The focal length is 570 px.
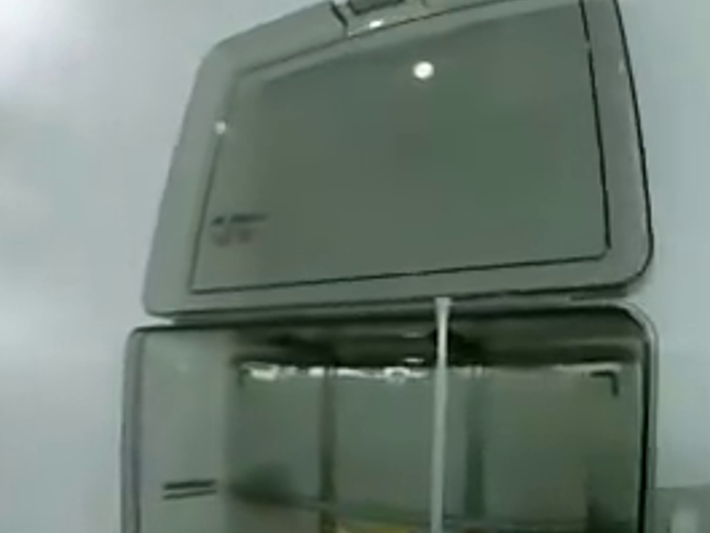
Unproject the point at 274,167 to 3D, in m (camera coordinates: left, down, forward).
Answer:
(0.028, -0.034, 0.191)

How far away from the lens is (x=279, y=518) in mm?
188

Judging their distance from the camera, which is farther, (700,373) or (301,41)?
(301,41)

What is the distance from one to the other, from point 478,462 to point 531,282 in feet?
0.202

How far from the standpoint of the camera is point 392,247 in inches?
6.17

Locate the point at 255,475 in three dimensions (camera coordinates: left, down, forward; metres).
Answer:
(0.038, 0.076, 0.197)

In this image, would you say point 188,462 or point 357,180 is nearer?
point 357,180

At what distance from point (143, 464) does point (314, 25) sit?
16.6cm

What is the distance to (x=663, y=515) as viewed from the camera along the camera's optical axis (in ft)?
0.303

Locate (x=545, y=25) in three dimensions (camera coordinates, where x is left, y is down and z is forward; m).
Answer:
(-0.054, -0.072, 0.151)

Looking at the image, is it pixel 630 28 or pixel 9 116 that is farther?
pixel 9 116

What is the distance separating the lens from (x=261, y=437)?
199mm

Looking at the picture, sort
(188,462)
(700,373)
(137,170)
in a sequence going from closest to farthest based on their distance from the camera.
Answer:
(700,373)
(188,462)
(137,170)

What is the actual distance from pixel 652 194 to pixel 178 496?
0.612 feet

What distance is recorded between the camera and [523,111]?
14.8 centimetres

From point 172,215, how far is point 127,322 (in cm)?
8.3

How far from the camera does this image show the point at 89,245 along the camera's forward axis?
292mm

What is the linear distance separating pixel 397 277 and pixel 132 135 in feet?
0.698

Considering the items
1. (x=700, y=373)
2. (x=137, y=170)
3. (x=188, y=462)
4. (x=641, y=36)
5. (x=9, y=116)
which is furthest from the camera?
(x=9, y=116)

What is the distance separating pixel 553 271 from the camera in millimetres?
126

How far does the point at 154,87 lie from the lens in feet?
0.969

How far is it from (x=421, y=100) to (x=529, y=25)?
41 mm

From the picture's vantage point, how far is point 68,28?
1.327 ft
